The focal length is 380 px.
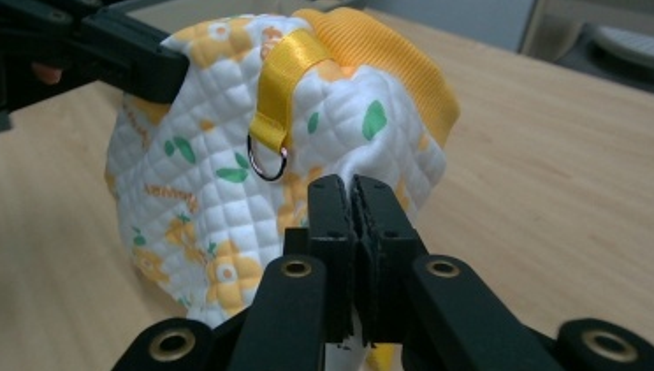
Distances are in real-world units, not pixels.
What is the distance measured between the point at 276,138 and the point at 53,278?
0.238 metres

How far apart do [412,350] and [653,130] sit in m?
0.419

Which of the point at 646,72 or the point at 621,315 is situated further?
the point at 646,72

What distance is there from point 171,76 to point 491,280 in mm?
227

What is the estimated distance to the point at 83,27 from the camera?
138 millimetres

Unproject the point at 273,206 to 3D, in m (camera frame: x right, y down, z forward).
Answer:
(-0.021, 0.008, 0.146)

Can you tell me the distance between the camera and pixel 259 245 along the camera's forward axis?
14.6 cm

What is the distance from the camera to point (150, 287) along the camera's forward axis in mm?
257

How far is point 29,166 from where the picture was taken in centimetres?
35.9

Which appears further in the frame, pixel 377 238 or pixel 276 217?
pixel 276 217

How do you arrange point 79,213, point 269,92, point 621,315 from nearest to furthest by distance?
point 269,92, point 621,315, point 79,213

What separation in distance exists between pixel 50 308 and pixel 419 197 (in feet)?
0.828

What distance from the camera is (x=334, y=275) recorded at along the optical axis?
7.5cm

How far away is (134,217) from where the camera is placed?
198 millimetres

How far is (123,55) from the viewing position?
140mm

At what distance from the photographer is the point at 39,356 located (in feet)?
0.737

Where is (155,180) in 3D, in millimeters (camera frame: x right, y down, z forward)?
(-82, -3, 179)

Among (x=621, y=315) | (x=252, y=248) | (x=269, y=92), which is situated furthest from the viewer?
(x=621, y=315)

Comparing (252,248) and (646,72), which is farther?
(646,72)

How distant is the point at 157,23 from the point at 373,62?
1.462 ft

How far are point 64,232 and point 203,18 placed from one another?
1.108 ft

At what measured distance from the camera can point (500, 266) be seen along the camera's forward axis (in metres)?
0.263

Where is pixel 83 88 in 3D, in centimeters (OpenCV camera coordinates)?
(-30.9, -12.3, 46.9)
